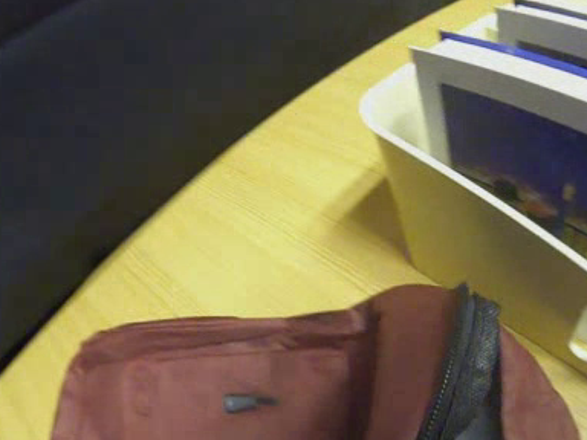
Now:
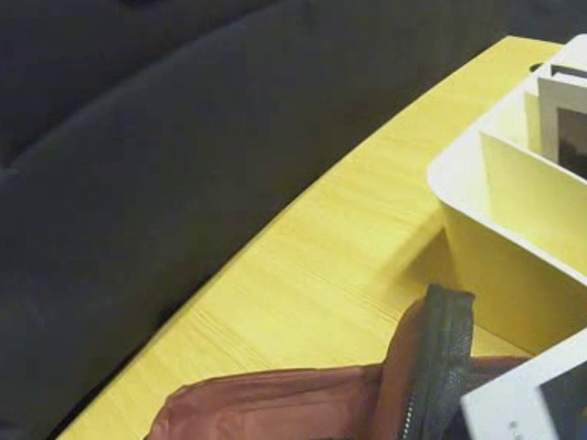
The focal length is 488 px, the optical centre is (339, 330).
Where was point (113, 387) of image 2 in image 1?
[45, 335]
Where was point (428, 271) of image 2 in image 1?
[375, 213]
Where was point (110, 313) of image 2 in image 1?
[38, 258]
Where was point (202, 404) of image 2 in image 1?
[115, 351]
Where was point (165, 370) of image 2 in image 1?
[98, 314]
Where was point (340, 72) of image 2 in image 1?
[293, 7]
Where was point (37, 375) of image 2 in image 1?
out of view
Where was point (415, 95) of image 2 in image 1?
[378, 36]
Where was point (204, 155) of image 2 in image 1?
[137, 90]
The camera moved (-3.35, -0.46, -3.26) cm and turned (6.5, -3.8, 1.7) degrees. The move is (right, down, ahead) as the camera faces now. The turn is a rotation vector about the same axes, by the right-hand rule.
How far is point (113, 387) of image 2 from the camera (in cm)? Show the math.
Match in image 1: (45, 335)
Lens distortion: too large to triangulate
Depth by eye ≈ 53.8 cm
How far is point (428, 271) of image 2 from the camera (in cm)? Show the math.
Match in image 1: (375, 213)
Lens distortion: too large to triangulate
Depth by eye ≈ 51.2 cm
